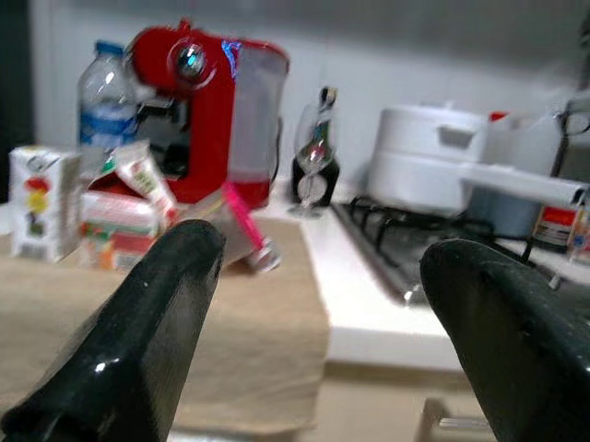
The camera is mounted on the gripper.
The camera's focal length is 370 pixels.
The depth of point (x=285, y=409) is 30.1 centimeters.
In camera coordinates, point (x=184, y=74) has a depth of 55.9 centimeters.
From where the picture was taken, point (x=50, y=14) is about 72.8 centimeters away.
